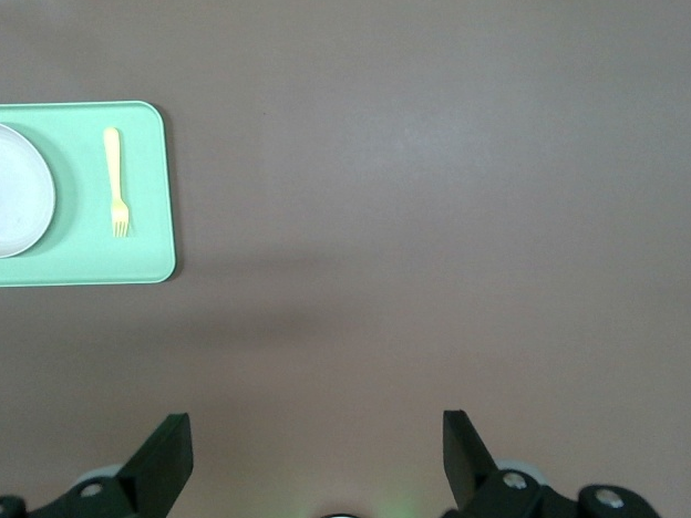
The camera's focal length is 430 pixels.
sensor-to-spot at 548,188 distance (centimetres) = 63.0
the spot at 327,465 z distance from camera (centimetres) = 70.9
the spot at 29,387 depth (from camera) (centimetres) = 69.2
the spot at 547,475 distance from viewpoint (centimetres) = 70.8
